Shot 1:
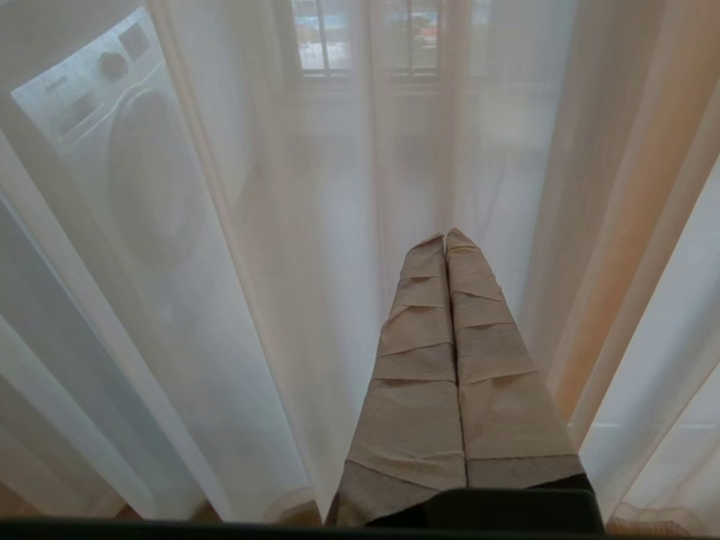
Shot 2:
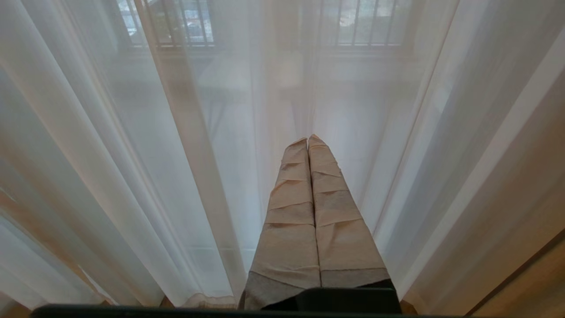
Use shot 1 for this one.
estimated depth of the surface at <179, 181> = 61 centimetres
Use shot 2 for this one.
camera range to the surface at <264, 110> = 58 centimetres
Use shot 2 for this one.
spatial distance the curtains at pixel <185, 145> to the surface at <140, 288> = 66 centimetres
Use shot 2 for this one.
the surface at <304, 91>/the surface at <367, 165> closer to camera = the surface at <304, 91>
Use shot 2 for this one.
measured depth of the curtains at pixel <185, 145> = 63 centimetres
